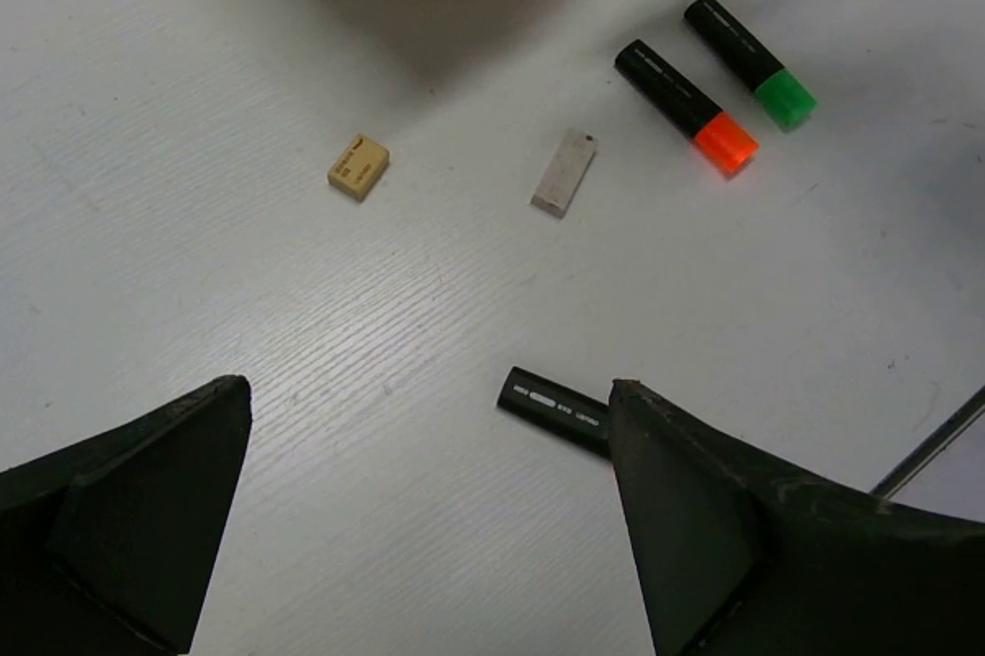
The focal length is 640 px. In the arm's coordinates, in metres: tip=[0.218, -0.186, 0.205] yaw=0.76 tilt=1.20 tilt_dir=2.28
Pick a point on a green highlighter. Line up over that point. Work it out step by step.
Green highlighter: at (743, 53)
Where the gripper would land: (390, 468)
Gap right in the picture: about 0.219 m
Gap up in the picture: about 0.265 m
Picture right, in the arm's axes = (cos(yaw), sin(yaw)) = (cos(0.76), sin(0.76)) = (0.725, 0.689)
Picture up, in the arm's axes = (-sin(yaw), cos(yaw)) = (-0.689, 0.725)
Move = gap right * picture right + gap up * picture up = 0.219 * (0.725, 0.689) + 0.265 * (-0.689, 0.725) = (-0.024, 0.343) m
Target = tip + move = (0.218, -0.186) + (-0.024, 0.343) = (0.194, 0.157) m
Length of the move = sqrt((-0.024)^2 + 0.343^2) = 0.344 m
Lined up before moving (within 0.02 m)? 0.344 >= 0.02, so no
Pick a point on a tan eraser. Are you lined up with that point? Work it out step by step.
Tan eraser: at (360, 166)
Where the gripper would land: (390, 468)
Gap right in the picture: about -0.023 m
Gap up in the picture: about 0.167 m
Picture right, in the arm's axes = (cos(yaw), sin(yaw)) = (cos(0.76), sin(0.76)) = (0.725, 0.689)
Picture up, in the arm's axes = (-sin(yaw), cos(yaw)) = (-0.689, 0.725)
Move = gap right * picture right + gap up * picture up = -0.023 * (0.725, 0.689) + 0.167 * (-0.689, 0.725) = (-0.132, 0.105) m
Target = tip + move = (0.218, -0.186) + (-0.132, 0.105) = (0.086, -0.081) m
Length of the move = sqrt((-0.132)^2 + 0.105^2) = 0.169 m
Lined up (within 0.02 m)? 0.169 >= 0.02, so no
